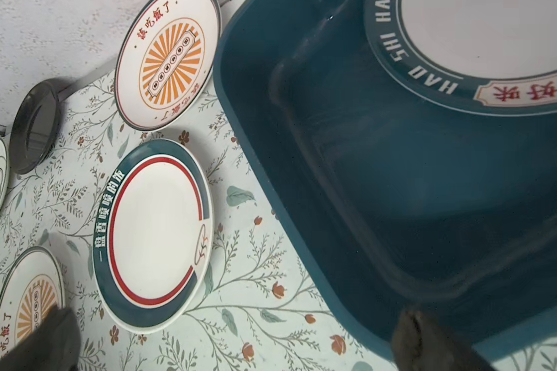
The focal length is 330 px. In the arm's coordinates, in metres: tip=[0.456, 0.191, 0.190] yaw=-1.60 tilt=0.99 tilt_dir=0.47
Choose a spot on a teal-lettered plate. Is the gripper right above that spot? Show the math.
Teal-lettered plate: at (153, 216)
Going straight down, the gripper lands at: (361, 301)
Error right in the picture: about -0.234 m
Error up in the picture: about 0.068 m
Picture right, in the arm's axes = (cos(yaw), sin(yaw)) = (cos(-1.60), sin(-1.60)) = (-0.029, -1.000)
Picture up, in the arm's axes = (-sin(yaw), cos(yaw)) = (1.000, -0.029)
Move = error right * picture right + error up * picture up = -0.234 * (-0.029, -1.000) + 0.068 * (1.000, -0.029) = (0.075, 0.232) m
New position = tip + move = (0.456, 0.191) + (0.075, 0.232) = (0.531, 0.423) m
Length of the move = sqrt(0.075^2 + 0.232^2) = 0.244 m
Lined up (within 0.02 m)? 0.244 >= 0.02, so no
